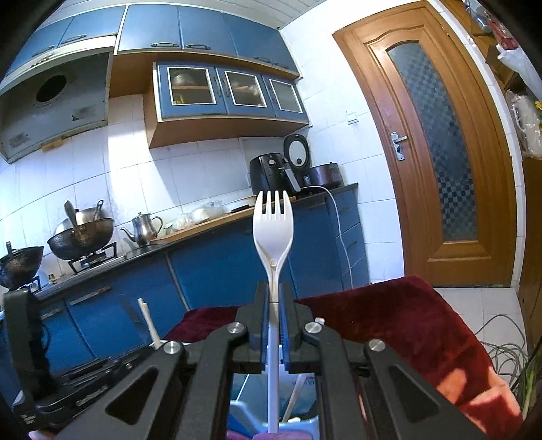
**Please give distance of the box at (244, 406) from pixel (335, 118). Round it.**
1.56 metres

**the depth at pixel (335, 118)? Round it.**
1.26 metres

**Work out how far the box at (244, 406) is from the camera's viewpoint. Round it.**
0.10 metres

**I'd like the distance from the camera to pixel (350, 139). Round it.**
1.25 metres

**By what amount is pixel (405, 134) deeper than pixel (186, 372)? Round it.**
0.88 metres

